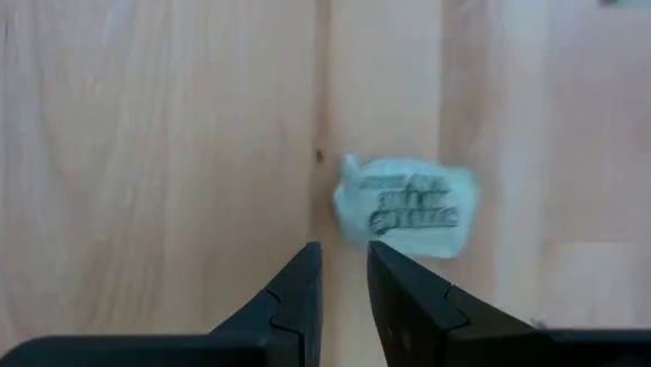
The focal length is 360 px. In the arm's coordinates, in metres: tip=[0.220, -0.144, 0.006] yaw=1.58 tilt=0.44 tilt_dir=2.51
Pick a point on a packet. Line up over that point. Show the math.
Packet: pixel (408, 206)
Where the gripper would land: (328, 246)
Gap right in the image ~ 0.027 m
Gap up in the image ~ 0.014 m
Image right, in the arm's axes = (cos(yaw), sin(yaw)) = (cos(1.58), sin(1.58)) = (-0.009, 1.000)
Image up, in the arm's axes = (-sin(yaw), cos(yaw)) = (-1.000, -0.009)
Move = gap right * image right + gap up * image up = 0.027 * (-0.009, 1.000) + 0.014 * (-1.000, -0.009) = (-0.014, 0.027) m
New position = tip + move = (0.220, -0.144) + (-0.014, 0.027) = (0.206, -0.117) m
Distance to move = sqrt((-0.014)**2 + 0.027**2) = 0.030 m
Lined up to begin with (within 0.02 m)? 0.030 >= 0.02, so no
